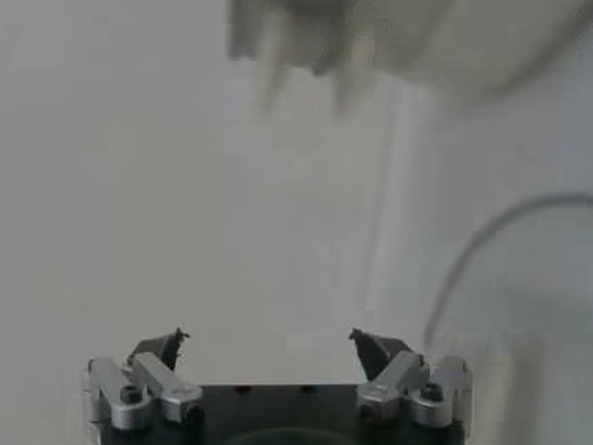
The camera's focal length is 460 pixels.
### Does the camera see the surface at (498, 220) at a greater distance than the surface at (572, 22)? Return JSON.
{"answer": true}

### Need the closer of the surface at (514, 375) and the surface at (101, 201) to the camera. Return JSON.
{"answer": "surface at (514, 375)"}

### Looking at this photo, is the surface at (319, 296) or the surface at (523, 253) farther from where the picture was taken? Return JSON.
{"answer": "surface at (319, 296)"}

### What's the range from the camera to the surface at (302, 324) (meters)? Return JSON.
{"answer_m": 0.62}

### How distant is the surface at (319, 296) from the surface at (514, 375) (meters)? Return JSON.
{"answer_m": 0.34}

